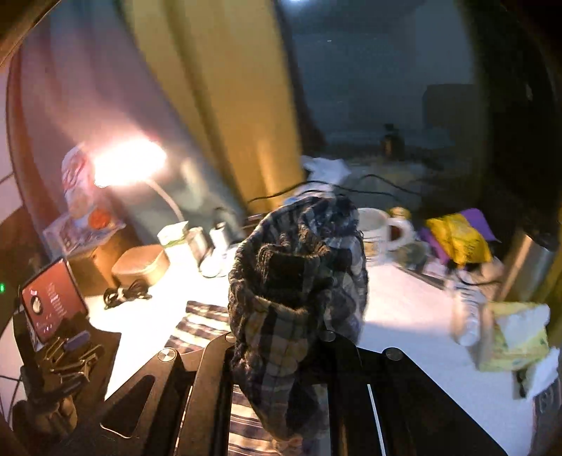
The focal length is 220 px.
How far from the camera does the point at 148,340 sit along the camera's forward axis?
320mm

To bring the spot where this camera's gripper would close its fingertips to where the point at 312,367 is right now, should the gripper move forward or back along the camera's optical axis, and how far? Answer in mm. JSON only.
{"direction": "back", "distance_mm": 57}

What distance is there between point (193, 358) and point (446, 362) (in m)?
0.307

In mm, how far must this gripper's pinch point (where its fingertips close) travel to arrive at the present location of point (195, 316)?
295

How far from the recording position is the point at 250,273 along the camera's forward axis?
0.083 m

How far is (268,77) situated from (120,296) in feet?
1.831

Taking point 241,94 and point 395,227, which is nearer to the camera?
point 241,94

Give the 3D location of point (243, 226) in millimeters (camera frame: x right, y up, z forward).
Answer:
(-76, 27, 450)

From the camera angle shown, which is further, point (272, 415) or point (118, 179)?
point (118, 179)

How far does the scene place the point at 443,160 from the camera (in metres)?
0.403

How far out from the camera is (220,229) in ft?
1.572

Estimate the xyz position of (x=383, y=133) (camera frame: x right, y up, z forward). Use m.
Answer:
(0.229, 0.234, 0.396)

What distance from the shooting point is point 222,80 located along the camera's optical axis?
283mm

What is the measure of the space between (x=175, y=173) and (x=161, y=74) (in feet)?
0.648

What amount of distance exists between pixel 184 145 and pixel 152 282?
0.333 metres

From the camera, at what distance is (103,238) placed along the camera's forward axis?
1.422 feet

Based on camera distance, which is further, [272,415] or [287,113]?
[287,113]

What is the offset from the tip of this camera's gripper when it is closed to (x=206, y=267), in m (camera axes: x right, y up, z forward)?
(-0.174, -0.029, 0.357)

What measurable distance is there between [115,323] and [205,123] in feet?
1.569

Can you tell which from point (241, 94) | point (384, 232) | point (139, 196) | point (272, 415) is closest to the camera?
point (272, 415)

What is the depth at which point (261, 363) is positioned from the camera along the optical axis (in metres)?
0.065

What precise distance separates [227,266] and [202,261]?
84mm

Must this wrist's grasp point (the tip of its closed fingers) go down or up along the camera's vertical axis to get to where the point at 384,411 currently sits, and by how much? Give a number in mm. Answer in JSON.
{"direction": "down", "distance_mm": 17}

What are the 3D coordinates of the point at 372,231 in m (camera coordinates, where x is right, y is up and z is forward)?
(0.163, 0.015, 0.359)

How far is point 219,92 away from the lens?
300mm

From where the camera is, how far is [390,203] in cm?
44.0

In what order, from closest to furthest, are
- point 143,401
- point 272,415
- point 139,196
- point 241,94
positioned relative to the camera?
1. point 143,401
2. point 272,415
3. point 241,94
4. point 139,196
